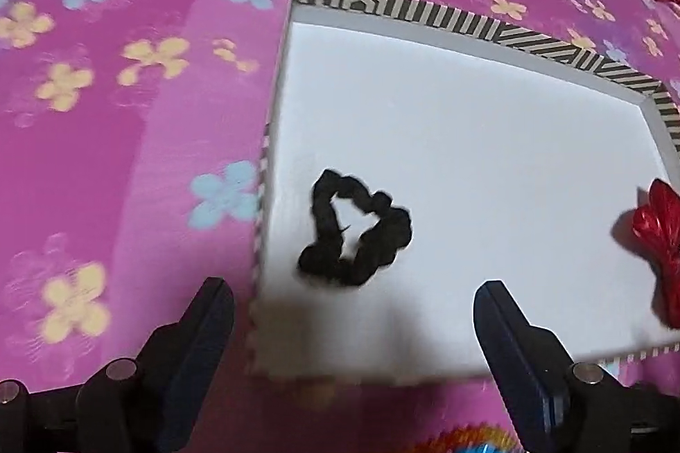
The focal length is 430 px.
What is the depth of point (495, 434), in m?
0.166
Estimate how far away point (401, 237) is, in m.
0.200
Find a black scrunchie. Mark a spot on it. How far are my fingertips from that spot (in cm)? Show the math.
Where the fingertips would meet: pixel (351, 296), depth: about 13.1 cm
Black scrunchie: pixel (378, 246), depth: about 19.5 cm
Forward = object depth - fingertip depth = 19.5 - 13.1 = 6.4 cm
Right of the fingertips: about 1.2 cm
Down from the fingertips: about -0.7 cm
Total distance = sqrt(forward^2 + right^2 + down^2) = sqrt(6.4^2 + 1.2^2 + (-0.7)^2) = 6.5 cm
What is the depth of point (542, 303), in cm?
21.2
